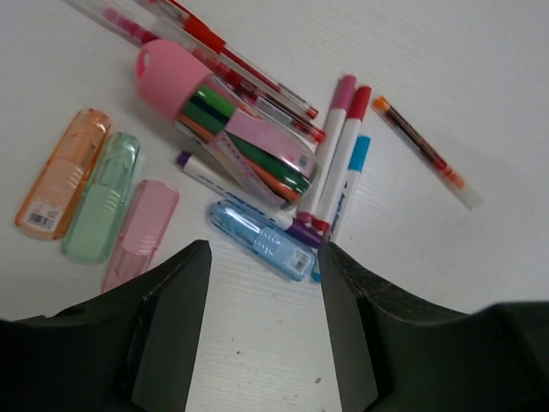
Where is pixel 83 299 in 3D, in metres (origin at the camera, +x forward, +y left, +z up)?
(0.214, 0.125, -0.057)

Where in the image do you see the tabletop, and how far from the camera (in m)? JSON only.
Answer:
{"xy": [437, 262], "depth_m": 0.301}

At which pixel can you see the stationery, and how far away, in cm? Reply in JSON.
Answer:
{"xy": [249, 163], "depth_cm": 21.0}

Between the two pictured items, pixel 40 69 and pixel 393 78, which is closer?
pixel 40 69

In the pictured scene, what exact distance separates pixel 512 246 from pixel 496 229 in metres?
0.028

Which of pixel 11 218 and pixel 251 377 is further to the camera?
pixel 251 377

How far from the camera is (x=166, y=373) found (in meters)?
0.093

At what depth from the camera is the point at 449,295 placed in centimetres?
30.5

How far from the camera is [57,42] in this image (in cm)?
21.2

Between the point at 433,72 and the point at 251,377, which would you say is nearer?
the point at 251,377

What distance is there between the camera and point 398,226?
0.946 ft

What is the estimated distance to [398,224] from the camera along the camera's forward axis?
0.946 feet

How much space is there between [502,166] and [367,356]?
1.087ft

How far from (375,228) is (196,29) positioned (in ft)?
0.668

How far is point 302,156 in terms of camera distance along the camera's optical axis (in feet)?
0.710

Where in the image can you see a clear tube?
[227, 129]

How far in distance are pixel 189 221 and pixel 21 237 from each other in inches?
3.99

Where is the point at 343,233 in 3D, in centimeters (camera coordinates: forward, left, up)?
(27.2, -5.4, -1.8)

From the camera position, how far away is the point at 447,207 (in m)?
0.305

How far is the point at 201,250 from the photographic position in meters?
0.134
